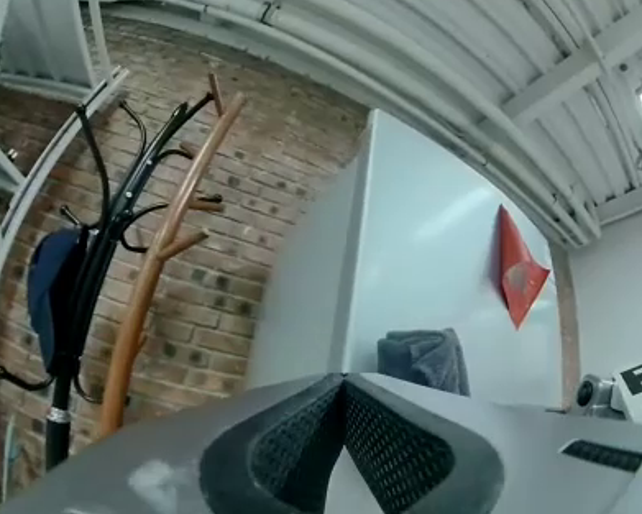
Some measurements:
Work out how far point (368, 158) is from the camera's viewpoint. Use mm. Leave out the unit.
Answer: 253
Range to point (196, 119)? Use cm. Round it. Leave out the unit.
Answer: 85
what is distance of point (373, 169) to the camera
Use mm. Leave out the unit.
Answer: 247
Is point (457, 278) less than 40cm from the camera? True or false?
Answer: true
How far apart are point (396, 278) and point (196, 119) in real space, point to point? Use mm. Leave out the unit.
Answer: 1005
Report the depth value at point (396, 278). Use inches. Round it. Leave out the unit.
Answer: 9
